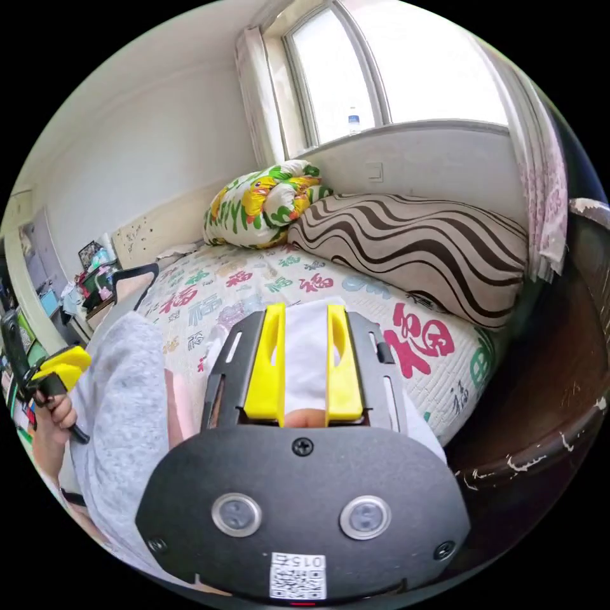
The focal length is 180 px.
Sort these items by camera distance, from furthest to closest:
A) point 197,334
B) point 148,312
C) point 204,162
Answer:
1. point 204,162
2. point 148,312
3. point 197,334

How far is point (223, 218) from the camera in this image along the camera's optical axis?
46.32 inches

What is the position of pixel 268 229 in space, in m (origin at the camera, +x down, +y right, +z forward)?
(-0.505, -0.236, 1.069)

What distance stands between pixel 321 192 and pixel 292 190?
197mm

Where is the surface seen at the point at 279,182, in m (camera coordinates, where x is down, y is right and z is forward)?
(-0.792, -0.163, 0.959)

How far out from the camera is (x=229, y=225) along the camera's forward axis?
1.13 m

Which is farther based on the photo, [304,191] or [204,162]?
[204,162]

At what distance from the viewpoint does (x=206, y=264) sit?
120.8 centimetres

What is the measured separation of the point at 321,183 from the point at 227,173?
1.69m

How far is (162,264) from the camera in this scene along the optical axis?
1528 millimetres

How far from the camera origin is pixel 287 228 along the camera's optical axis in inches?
45.02

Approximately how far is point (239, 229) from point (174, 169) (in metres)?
1.83

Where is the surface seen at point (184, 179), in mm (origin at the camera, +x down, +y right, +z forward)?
(-1669, -1562, 1637)

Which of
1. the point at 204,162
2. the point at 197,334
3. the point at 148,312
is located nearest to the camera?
the point at 197,334

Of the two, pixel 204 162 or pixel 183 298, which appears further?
pixel 204 162

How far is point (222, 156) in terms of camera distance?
1.72 m

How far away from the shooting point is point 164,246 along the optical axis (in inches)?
71.54

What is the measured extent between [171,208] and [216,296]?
80.22 inches

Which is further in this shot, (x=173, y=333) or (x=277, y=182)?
(x=277, y=182)

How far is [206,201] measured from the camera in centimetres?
189.6

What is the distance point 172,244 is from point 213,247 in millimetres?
861

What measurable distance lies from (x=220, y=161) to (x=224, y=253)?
164.1 cm

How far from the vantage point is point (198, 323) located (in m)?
0.63
